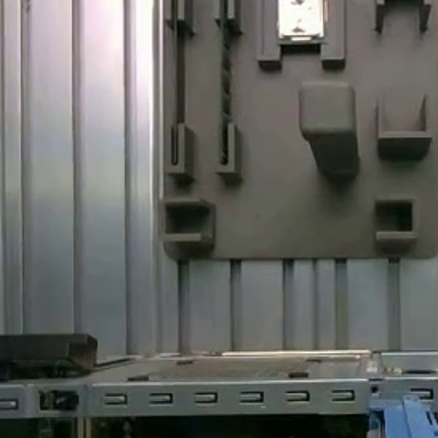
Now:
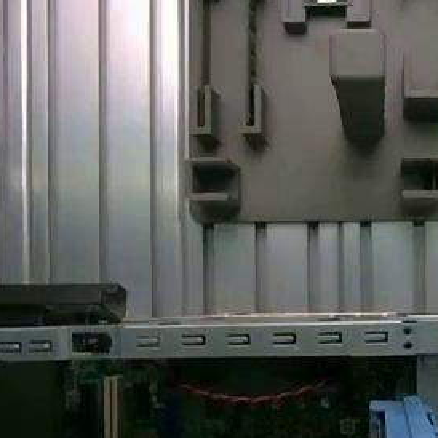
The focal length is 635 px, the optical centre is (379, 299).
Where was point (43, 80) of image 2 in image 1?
[17, 115]
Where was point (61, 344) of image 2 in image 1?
[28, 402]
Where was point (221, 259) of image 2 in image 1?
[196, 295]
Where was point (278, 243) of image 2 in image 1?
[253, 279]
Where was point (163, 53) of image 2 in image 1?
[138, 89]
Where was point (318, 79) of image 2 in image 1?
[293, 116]
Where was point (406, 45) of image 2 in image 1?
[381, 83]
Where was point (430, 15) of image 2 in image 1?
[405, 52]
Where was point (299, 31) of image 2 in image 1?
[274, 68]
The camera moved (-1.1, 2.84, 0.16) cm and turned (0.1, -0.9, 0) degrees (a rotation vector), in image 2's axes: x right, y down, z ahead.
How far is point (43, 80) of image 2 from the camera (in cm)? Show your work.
Same point in image 1: (17, 115)
Lens distortion: too large to triangulate
Estimated depth ≈ 48.4 cm
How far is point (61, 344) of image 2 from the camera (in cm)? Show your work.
Same point in image 1: (28, 402)
Lens distortion: small
Corrected for the turn = (28, 402) rotated by (-0.1, 0.9, 0) degrees = (41, 402)
Shift in y = 402 − 344 = 58 px
Pixels from centre = 402 − 299 = 103 px
Depth = (focal length × move down − pixels from centre × move ahead) ÷ shift = (635 × 2.84 − 103 × 0.16) ÷ 58 = (1803.4 − 16.48) ÷ 58 = 1786.92 ÷ 58 = 30.8 cm
